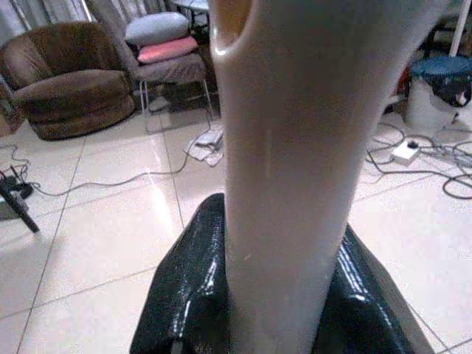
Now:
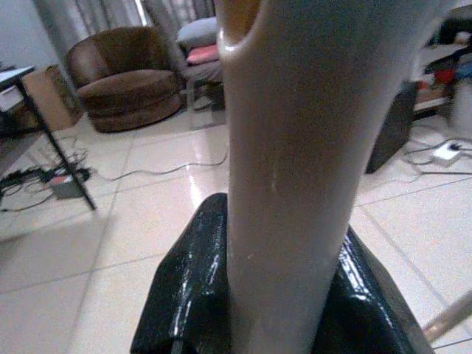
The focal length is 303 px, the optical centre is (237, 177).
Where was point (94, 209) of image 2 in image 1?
[36, 231]
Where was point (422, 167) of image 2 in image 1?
[383, 167]
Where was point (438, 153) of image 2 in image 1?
[397, 152]
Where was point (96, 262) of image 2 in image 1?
[40, 295]
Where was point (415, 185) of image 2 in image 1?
[378, 186]
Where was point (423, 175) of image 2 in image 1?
[385, 175]
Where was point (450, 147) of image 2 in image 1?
[408, 145]
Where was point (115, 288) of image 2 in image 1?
[63, 325]
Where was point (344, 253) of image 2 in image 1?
on the gripper
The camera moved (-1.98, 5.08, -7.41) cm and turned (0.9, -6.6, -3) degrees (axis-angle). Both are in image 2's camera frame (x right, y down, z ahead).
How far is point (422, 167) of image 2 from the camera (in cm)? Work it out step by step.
Match in image 1: (383, 167)
Lens distortion: small
With the camera's turn undone = (383, 167) rotated by (-0.9, 6.6, 3) degrees = (429, 180)
Disparity in y = 180 - 167 = 13 px
Pixels from centre = 180 - 177 = 3 px
Depth = (focal length * move down - pixels from centre * move ahead) / disparity = (303 * 5.08 - 3 * (-7.41)) / 13 = (1539.24 - (-22.23)) / 13 = 1561.47 / 13 = 120.1 cm
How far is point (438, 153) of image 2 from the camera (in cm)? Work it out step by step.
Match in image 1: (397, 152)
Lens distortion: small
With the camera's turn undone = (397, 152) rotated by (-0.9, 6.6, 3) degrees = (446, 165)
Disparity in y = 165 - 153 = 12 px
Pixels from centre = 165 - 177 = -12 px
Depth = (focal length * move down - pixels from centre * move ahead) / disparity = (303 * 5.08 - (-12) * (-7.41)) / 12 = (1539.24 - 88.92) / 12 = 1450.32 / 12 = 120.9 cm
